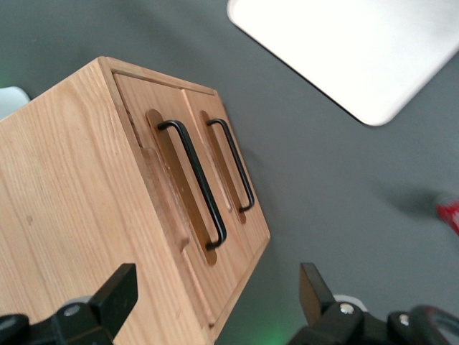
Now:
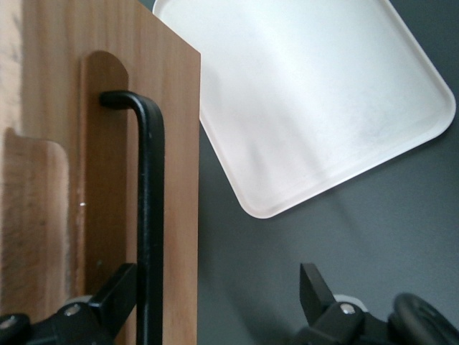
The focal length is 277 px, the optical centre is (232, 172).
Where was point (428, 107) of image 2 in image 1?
out of view
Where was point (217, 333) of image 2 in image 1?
[371, 223]
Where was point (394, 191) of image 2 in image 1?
out of view
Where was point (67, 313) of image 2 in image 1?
on the gripper
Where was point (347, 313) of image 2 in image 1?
on the gripper
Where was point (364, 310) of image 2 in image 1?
on the gripper
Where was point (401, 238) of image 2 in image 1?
out of view
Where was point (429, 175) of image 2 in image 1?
out of view
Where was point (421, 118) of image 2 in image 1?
out of view
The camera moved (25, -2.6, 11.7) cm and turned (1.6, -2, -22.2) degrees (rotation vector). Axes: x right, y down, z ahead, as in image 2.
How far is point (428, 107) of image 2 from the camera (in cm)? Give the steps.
Same point in image 1: out of view, so can't triangulate
Depth by eye ≈ 29.4 cm
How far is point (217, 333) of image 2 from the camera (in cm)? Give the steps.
Same point in image 1: (371, 223)
Lens distortion: small
With the camera's turn undone = (371, 223) rotated by (-1.6, 2, 22.2) degrees = (352, 284)
Shift in x = 352 − 217 = 135 px
Pixels from centre = 352 − 232 = 120 px
Depth = (focal length × move right − pixels from centre × move ahead) / shift = (277 × 25 − 120 × 11.7) / 135 = (6925 − 1404) / 135 = 5521 / 135 = 40.9 cm
